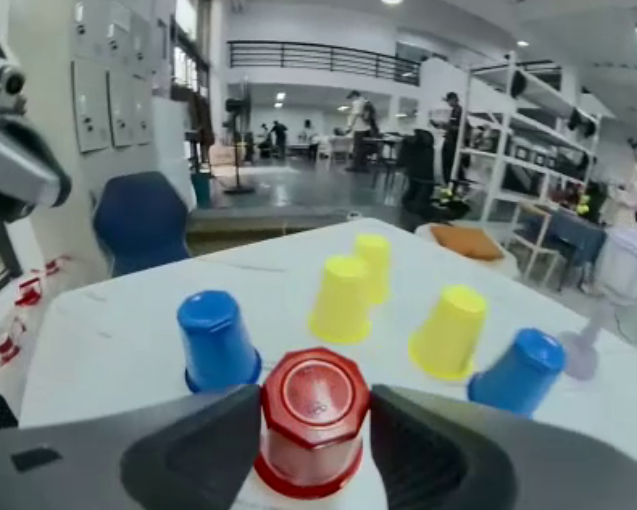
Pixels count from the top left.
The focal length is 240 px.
Estimate how far from the lens the red cup at x=313, y=420 is. -> 8.5 cm
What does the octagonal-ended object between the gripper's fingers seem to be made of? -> Plastic
The spot at x=421, y=170 is how far from the camera? -> 224.9 cm
Tell me the distance between the camera and the blue cup at x=215, y=339. -> 16.1 cm
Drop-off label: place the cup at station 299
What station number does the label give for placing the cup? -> Station 299
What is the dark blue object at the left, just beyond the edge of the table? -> It is a chair.
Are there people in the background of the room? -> Yes, there are.
Note to self: check how much farther the spot at x=441, y=200 is from the camera than the spot at x=400, y=333. -> 194.8 cm
